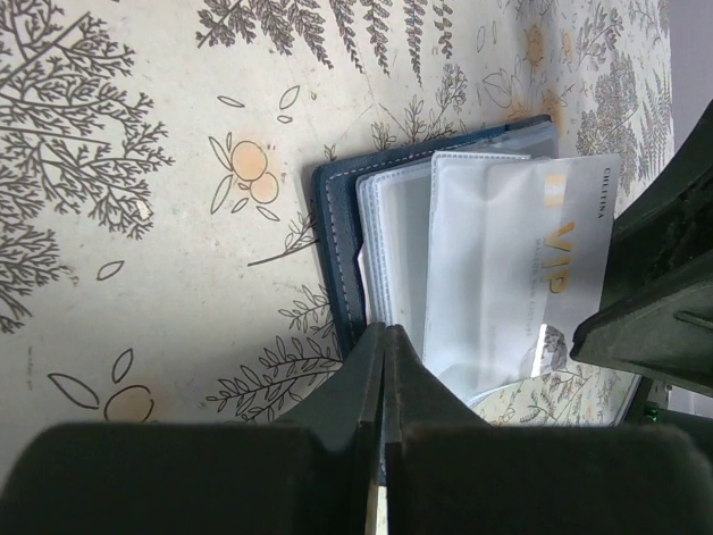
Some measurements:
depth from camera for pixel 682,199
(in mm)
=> approximately 178 millimeters
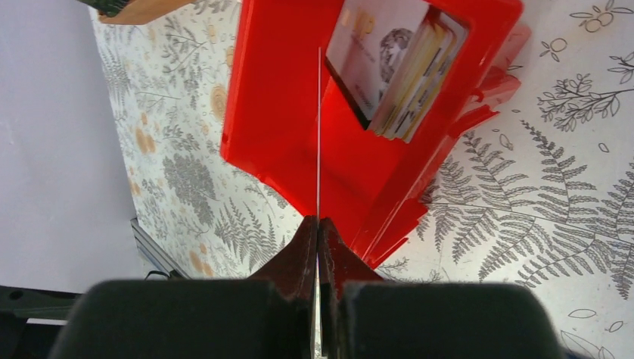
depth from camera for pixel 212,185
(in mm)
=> approximately 415 millimeters
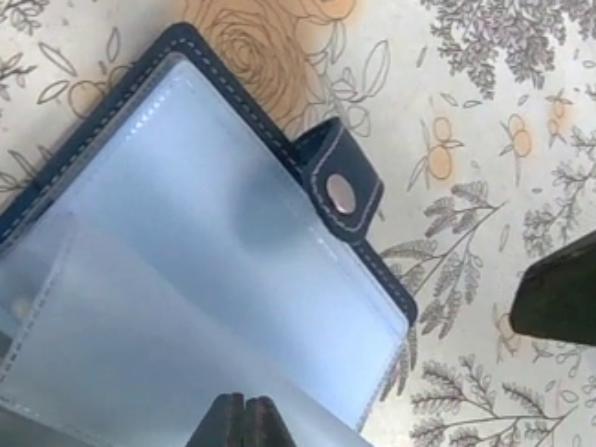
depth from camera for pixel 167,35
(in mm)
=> approximately 185 millimeters
